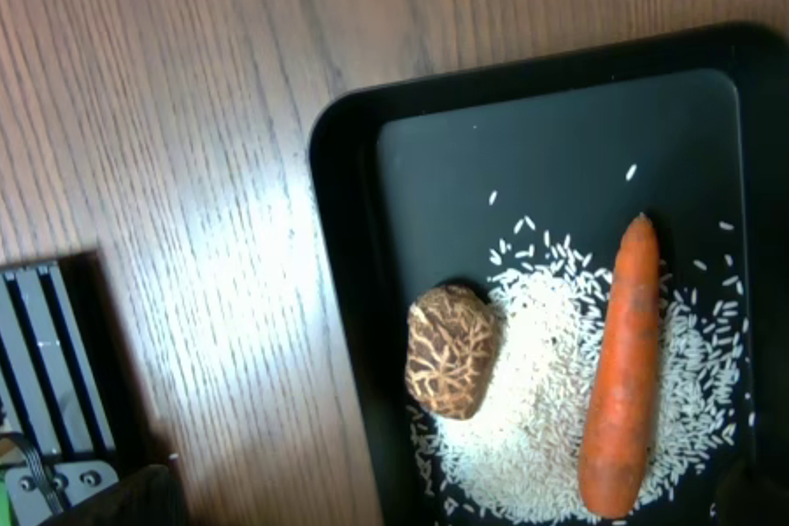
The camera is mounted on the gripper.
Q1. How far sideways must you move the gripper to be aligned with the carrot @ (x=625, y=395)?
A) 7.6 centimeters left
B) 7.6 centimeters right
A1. B)

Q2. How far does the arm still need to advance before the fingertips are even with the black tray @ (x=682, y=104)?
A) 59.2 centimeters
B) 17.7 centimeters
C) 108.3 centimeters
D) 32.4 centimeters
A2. B)

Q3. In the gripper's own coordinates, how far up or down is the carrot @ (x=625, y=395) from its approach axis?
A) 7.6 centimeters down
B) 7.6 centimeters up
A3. A)

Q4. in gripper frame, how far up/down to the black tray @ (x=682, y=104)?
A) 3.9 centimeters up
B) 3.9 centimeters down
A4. A)

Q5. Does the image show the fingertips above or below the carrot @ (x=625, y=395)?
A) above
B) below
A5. B)

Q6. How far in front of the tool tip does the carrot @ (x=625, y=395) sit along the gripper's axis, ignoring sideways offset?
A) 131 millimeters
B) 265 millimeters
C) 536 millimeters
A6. A)

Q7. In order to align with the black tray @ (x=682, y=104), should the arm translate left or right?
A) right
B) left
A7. A)

